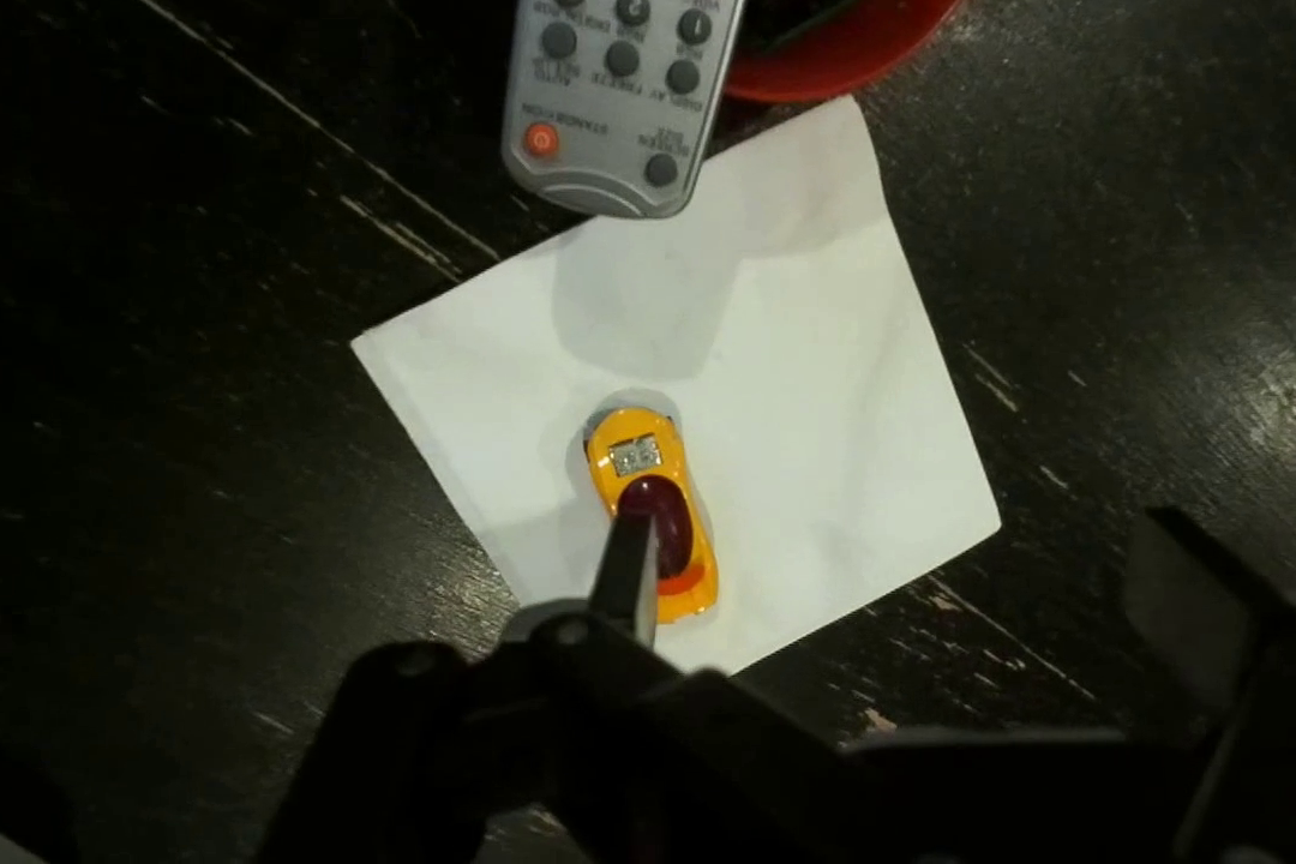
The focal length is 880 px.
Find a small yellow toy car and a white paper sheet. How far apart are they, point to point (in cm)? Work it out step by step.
Small yellow toy car: pixel (634, 451), depth ≈ 27.5 cm
White paper sheet: pixel (730, 313), depth ≈ 28.2 cm
Gap in the image plane ≈ 5.3 cm
Depth gap = 28.2 - 27.5 = 0.7 cm
Distance = sqrt(gap in the image plane^2 + depth gap^2) = sqrt(5.3^2 + 0.7^2) = 5.3 cm
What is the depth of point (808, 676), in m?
0.33
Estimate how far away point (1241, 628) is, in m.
0.13
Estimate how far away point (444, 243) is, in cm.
25.8
